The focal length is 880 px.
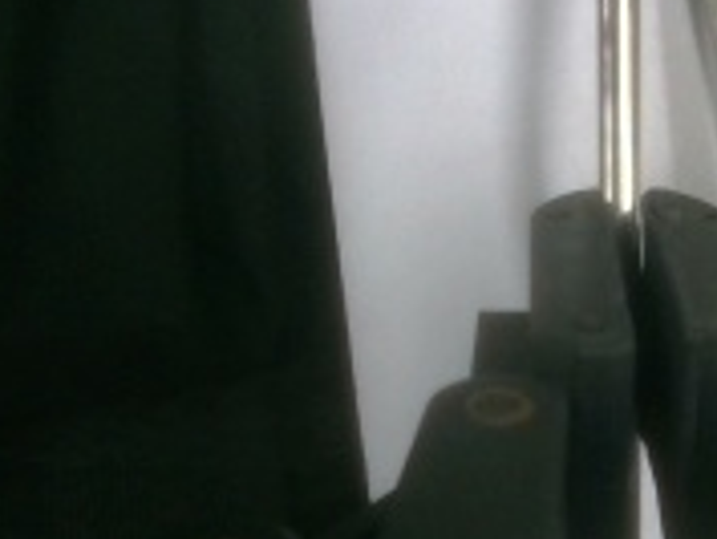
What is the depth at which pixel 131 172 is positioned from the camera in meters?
0.220

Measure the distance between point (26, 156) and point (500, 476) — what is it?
0.582 ft

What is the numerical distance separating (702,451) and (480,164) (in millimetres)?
75

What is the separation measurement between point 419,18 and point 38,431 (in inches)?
7.40

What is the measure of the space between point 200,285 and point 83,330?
31 mm

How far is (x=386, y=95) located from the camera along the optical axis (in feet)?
0.464

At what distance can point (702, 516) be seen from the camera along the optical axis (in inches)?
2.98

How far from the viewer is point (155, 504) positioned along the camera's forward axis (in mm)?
289

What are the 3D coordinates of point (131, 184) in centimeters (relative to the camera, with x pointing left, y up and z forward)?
(5.1, 2.0, 22.1)

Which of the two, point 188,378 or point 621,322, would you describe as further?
point 188,378

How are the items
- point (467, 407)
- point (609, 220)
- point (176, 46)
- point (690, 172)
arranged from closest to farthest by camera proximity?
point (467, 407) < point (609, 220) < point (690, 172) < point (176, 46)

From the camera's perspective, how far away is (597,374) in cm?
7.4

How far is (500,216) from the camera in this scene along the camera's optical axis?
14.0cm

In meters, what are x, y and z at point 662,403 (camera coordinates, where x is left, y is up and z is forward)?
(-0.029, -0.013, 0.082)

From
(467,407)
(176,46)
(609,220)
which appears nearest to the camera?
(467,407)

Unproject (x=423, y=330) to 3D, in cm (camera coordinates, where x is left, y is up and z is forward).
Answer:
(-1.1, -1.0, 14.3)

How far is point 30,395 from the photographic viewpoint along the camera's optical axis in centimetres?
25.9

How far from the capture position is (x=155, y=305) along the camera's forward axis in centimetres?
23.7

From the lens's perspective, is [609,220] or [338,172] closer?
[609,220]

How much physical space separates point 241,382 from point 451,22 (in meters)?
0.150

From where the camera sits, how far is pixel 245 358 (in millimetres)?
255

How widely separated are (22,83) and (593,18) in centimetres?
13.1

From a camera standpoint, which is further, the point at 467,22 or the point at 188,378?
the point at 188,378
